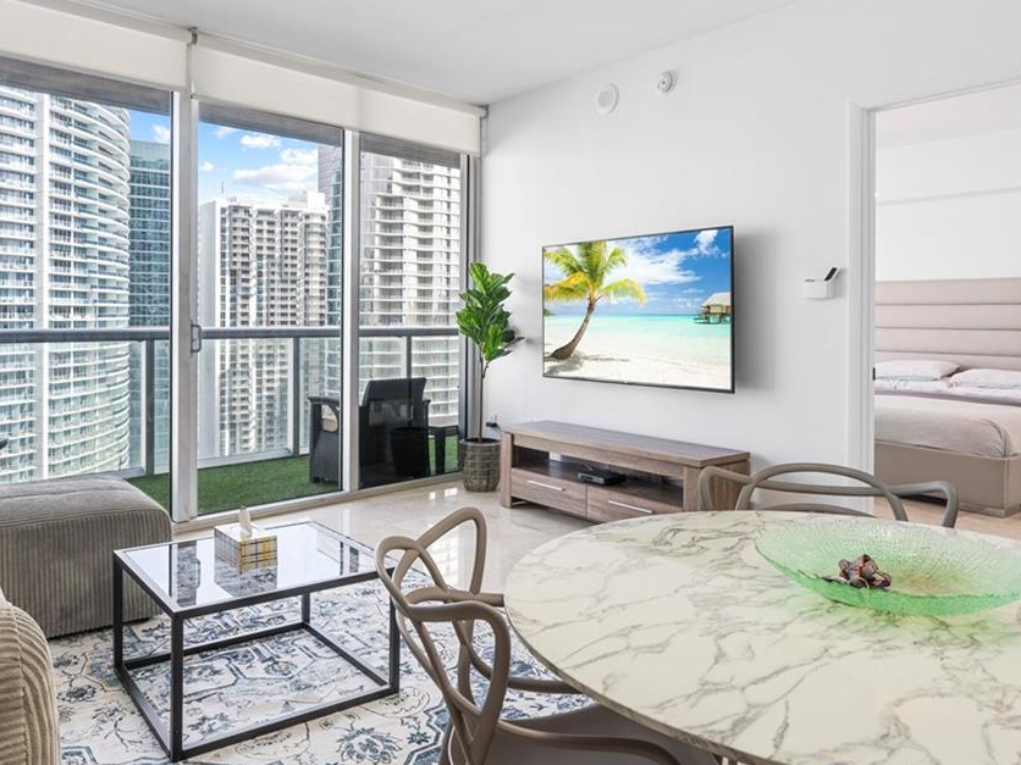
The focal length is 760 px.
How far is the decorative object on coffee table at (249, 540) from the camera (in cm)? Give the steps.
Edges: (245, 508), (245, 572)
Real size ~ 20.2 cm
Apparent size = 572 - 508 = 64 px
Distance = focal length * real size / apparent size = 760 * 20.2 / 64 = 239.9 cm
